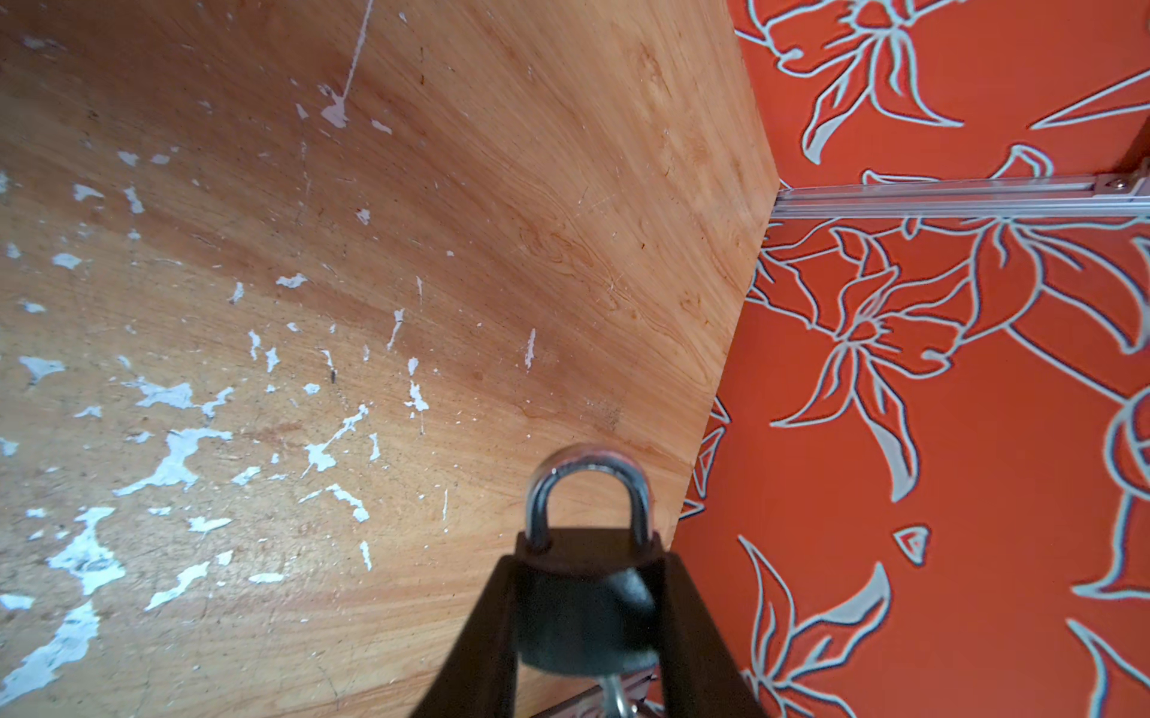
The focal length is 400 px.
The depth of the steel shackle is 3.3 inches.
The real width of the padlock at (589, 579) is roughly 1.2 inches.
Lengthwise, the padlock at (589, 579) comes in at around 1.7 inches.
